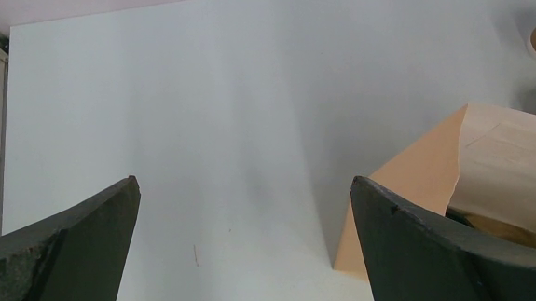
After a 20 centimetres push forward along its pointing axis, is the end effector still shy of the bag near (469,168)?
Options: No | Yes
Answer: No
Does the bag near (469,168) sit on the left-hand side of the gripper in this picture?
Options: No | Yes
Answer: No
